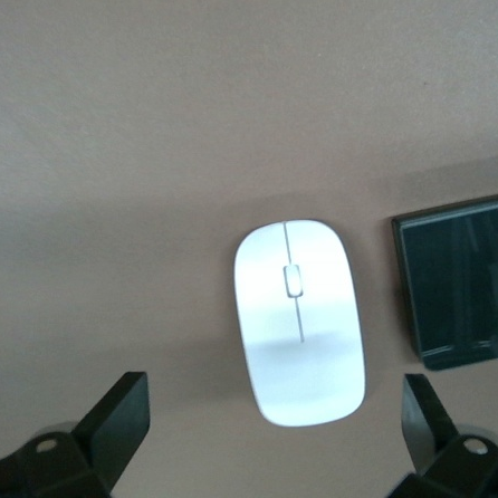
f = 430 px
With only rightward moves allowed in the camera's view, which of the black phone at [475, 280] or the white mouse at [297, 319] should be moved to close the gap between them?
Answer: the white mouse
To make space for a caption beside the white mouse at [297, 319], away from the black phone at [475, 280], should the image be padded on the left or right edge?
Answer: left
